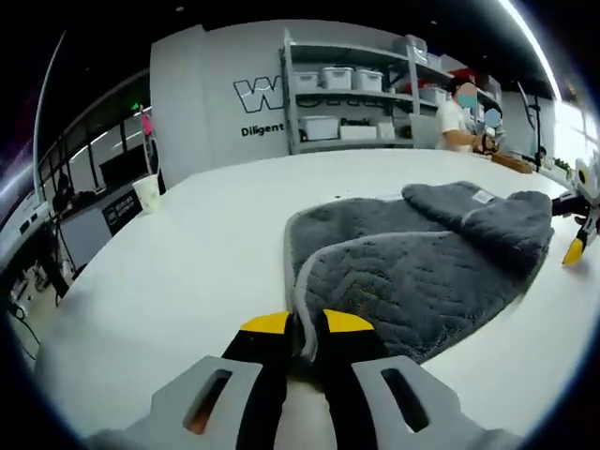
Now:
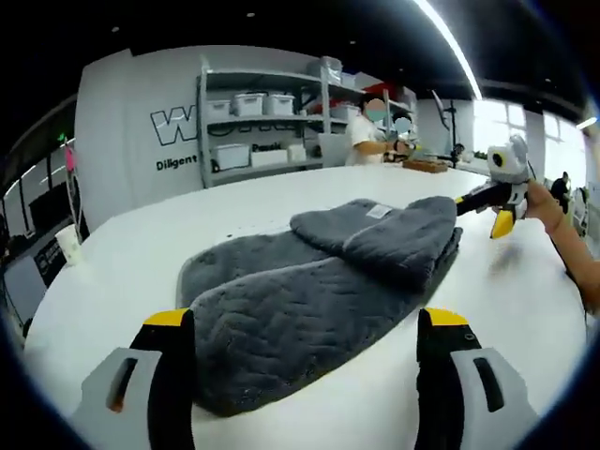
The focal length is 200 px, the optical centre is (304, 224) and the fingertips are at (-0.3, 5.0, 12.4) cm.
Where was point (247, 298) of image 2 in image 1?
[377, 258]
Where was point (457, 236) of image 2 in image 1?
[551, 234]
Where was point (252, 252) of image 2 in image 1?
[372, 214]
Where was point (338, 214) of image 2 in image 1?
[448, 191]
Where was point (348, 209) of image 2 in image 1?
[454, 189]
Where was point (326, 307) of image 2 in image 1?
[451, 277]
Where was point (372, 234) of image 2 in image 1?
[486, 215]
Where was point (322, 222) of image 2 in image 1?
[433, 196]
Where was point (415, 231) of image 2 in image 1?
[523, 219]
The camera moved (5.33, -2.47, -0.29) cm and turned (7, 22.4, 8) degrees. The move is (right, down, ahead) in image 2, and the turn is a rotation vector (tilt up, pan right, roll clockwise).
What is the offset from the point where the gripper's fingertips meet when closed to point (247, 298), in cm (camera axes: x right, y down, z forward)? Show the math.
Match in image 1: (377, 258)
Lens distortion: too large to triangulate
Estimated depth ≈ 16.8 cm
Right of the camera ≈ -5.2 cm
Down from the camera ≈ 6.7 cm
From the fingertips = (right, down, depth) − fingertips = (-5.2, 6.7, 16.8) − (-0.3, 5.0, 12.4) = (-4.9, 1.7, 4.4) cm
Between the fingers? no
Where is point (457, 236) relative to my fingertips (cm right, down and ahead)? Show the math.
Match in image 1: (551, 234)
Lens distortion: too large to triangulate
Estimated depth ≈ 22.3 cm
Right of the camera ≈ 22.1 cm
Down from the camera ≈ 1.7 cm
From the fingertips = (right, down, depth) − fingertips = (22.1, 1.7, 22.3) − (-0.3, 5.0, 12.4) = (22.4, -3.3, 9.9) cm
Between the fingers? no
